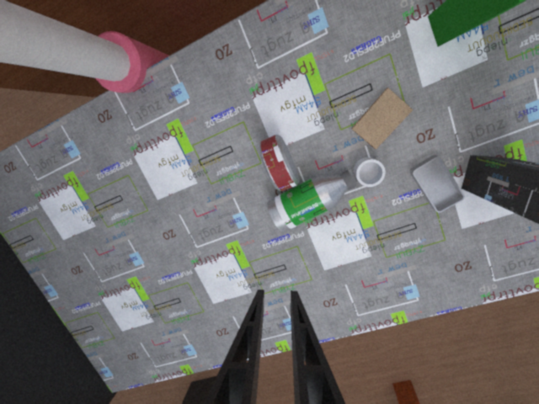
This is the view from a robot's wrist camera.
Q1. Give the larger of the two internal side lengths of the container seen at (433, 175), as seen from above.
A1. 3.2 in

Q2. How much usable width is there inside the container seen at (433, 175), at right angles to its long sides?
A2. 1.7 in

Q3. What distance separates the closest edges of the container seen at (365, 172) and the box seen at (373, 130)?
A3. 0.6 in

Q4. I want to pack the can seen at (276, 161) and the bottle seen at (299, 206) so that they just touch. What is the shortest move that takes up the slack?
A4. 0.2 in

